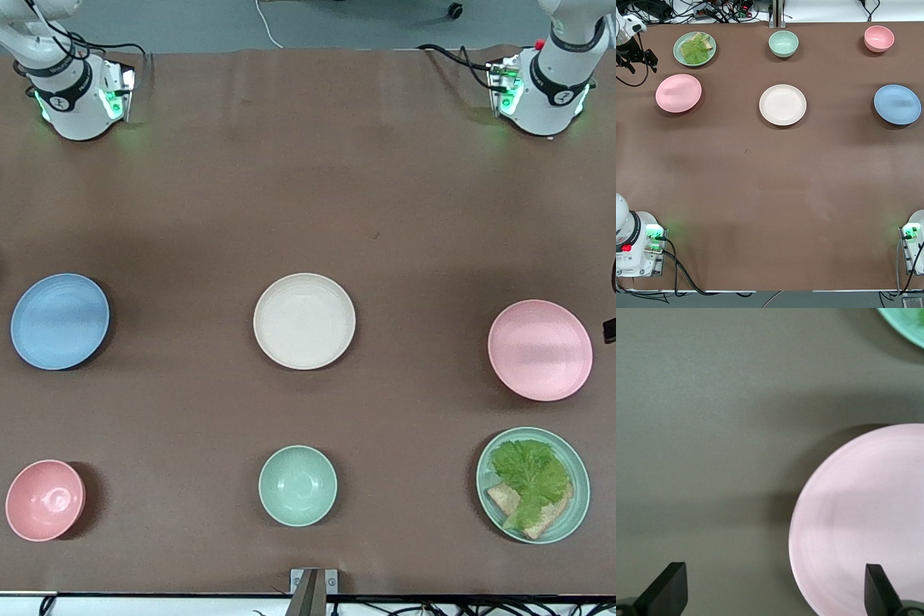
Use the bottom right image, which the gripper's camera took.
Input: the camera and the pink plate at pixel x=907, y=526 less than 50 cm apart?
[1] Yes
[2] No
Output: [1]
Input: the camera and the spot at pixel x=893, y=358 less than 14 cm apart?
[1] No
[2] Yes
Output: [1]
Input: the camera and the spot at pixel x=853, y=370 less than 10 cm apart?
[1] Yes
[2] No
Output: [2]
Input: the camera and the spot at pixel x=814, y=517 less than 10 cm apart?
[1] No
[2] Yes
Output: [1]
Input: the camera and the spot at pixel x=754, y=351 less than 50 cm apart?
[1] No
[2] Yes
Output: [2]
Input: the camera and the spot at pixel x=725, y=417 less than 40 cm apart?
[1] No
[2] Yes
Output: [2]
